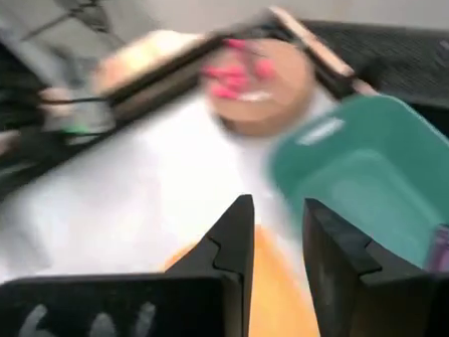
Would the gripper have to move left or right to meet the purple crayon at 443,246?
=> right
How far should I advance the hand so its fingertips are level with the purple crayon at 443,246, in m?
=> 0.157 m
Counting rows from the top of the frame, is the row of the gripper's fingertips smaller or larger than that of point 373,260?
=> smaller
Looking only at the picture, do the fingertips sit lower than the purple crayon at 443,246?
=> no
